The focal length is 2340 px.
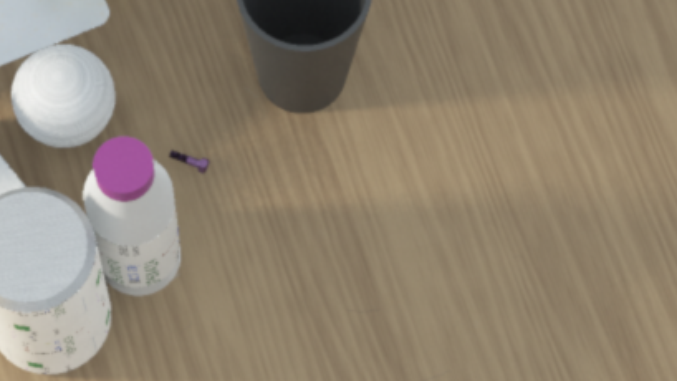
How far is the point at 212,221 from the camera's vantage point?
130.4 centimetres

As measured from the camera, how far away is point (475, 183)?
1.316 meters

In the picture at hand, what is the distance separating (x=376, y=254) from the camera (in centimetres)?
130.0

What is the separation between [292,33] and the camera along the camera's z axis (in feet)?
4.392

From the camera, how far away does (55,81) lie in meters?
1.270
